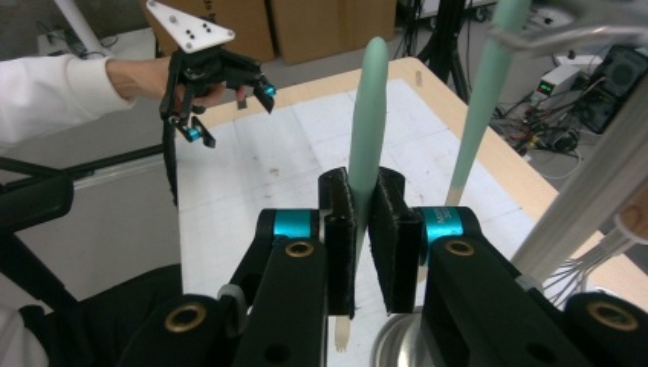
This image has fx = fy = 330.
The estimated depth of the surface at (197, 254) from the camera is 48.8 centimeters.
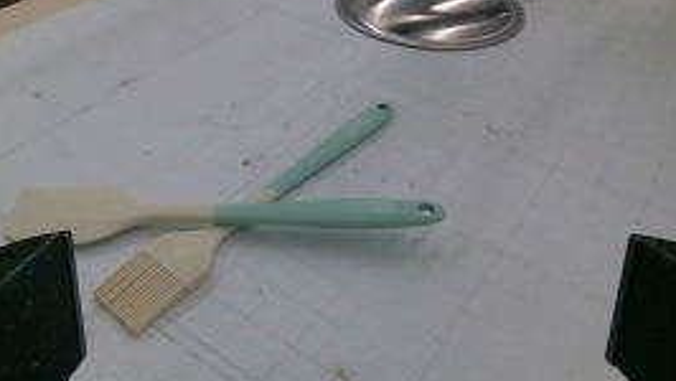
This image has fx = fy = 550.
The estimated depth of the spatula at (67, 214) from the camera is 26.4 centimeters.
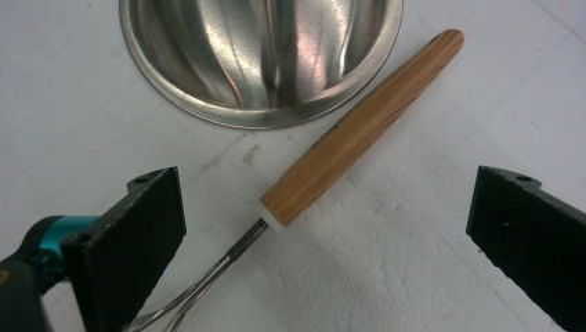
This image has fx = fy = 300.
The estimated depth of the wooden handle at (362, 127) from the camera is 12.7 centimeters.
